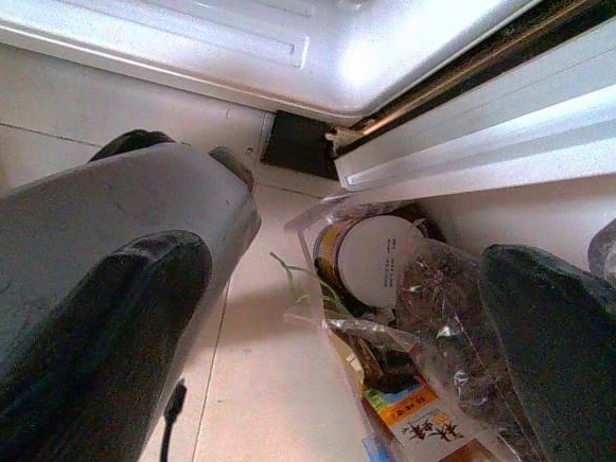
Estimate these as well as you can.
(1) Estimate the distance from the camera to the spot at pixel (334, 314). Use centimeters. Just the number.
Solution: 57.3
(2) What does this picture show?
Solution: It shows an open fridge seen from above, with packaged items in a clear door bin and a pale tiled floor below.
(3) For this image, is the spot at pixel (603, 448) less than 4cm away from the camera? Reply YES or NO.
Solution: NO
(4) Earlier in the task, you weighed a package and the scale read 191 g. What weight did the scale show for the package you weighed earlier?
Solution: 191 g
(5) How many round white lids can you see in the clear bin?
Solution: There is one round white lid.
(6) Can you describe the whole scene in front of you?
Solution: A white appliance that looks like a fridge stands open over a light tiled floor. On the right, a clear bin holds a container with a white lid, a plastic bag of dark contents and a package with an orange and white label. Dark gripper fingers and a grey rounded shape come in from the sides.
